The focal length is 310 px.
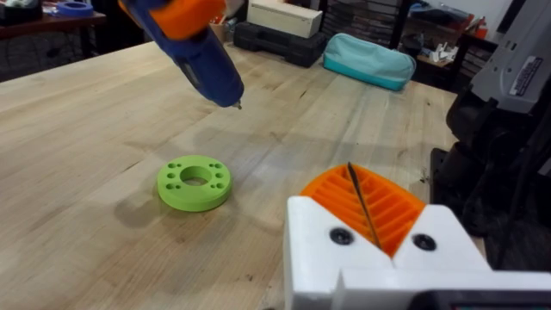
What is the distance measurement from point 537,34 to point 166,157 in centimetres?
46.3

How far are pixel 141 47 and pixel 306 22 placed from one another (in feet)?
1.371

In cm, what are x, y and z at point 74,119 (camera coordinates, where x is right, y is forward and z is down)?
(-29.7, 46.9, -5.8)

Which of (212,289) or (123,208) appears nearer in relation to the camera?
(212,289)

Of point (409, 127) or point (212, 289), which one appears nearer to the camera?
point (212, 289)

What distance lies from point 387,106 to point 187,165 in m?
0.506

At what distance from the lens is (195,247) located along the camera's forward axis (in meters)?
0.325

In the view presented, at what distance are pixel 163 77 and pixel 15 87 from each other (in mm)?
236

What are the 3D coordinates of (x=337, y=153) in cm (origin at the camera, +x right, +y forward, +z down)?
(10.6, 51.7, -0.7)

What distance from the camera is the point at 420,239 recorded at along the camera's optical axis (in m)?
0.115

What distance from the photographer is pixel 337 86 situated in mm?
762

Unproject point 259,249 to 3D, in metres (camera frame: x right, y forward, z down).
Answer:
(-0.014, 0.338, 0.098)

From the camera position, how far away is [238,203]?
15.24 inches

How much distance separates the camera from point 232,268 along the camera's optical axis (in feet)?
1.030

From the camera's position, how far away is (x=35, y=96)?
498 mm

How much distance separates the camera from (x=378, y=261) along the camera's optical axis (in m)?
0.104

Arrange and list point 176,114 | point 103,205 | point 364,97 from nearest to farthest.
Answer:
point 103,205 → point 176,114 → point 364,97

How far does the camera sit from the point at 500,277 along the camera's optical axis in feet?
0.291

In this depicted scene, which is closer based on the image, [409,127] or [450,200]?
[450,200]

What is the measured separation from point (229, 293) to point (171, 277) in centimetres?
5.6

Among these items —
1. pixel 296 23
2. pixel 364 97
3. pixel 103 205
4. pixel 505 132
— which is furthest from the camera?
pixel 296 23

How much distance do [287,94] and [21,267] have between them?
0.525m

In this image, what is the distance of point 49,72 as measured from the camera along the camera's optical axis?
56.9 centimetres
